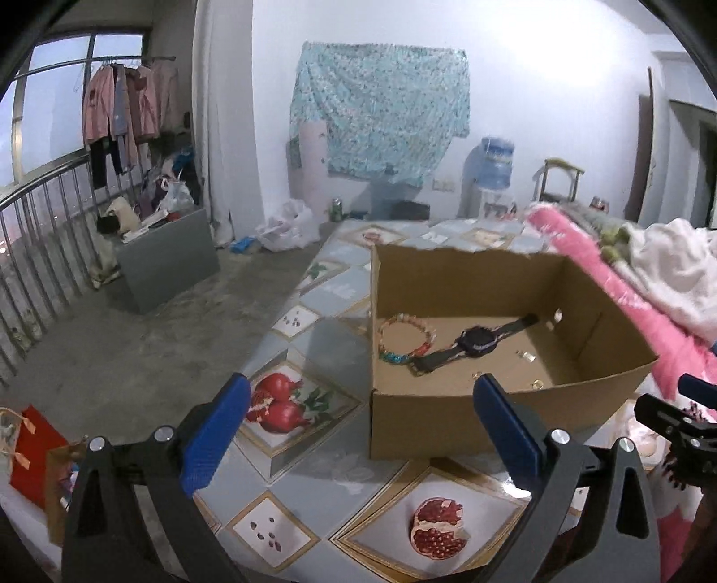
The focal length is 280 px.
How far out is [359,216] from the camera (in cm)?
210.2

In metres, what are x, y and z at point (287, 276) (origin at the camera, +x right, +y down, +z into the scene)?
(-0.383, -0.141, 1.436)

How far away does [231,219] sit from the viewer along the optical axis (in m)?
1.731

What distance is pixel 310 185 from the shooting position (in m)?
1.867

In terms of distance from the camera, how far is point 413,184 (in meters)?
1.920

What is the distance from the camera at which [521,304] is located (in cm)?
37.1

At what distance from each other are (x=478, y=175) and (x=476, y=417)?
80.70 inches

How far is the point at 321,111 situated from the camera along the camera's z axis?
5.597 ft

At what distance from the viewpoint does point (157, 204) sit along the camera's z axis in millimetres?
1288

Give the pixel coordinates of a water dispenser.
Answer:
(493, 175)

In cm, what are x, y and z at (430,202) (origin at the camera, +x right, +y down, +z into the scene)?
(57.0, -78.6, 203.0)

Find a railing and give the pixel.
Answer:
(36, 251)

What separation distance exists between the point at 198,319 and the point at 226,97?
1348 millimetres

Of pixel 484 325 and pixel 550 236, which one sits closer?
pixel 484 325

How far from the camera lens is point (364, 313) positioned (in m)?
0.403

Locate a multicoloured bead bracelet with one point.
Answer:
(403, 337)

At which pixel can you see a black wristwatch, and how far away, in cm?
(477, 343), 32.2 cm

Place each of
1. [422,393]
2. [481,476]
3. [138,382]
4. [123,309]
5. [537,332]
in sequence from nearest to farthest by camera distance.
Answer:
[481,476], [422,393], [537,332], [138,382], [123,309]

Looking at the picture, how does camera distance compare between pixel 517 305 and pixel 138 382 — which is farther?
pixel 138 382

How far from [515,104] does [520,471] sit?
2.317m

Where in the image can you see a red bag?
[32,444]

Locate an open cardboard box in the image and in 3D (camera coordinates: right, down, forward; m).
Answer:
(448,422), at (0.065, 0.086, 0.177)

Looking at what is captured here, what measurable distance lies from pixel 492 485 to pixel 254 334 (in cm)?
103.1
